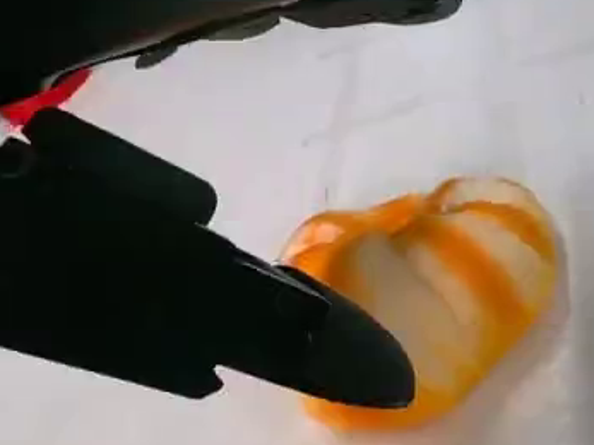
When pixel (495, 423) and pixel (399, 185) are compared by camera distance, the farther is pixel (399, 185).
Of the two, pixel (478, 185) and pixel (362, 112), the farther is pixel (362, 112).
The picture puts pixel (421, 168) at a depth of 317 mm.
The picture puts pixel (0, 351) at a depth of 395 mm.
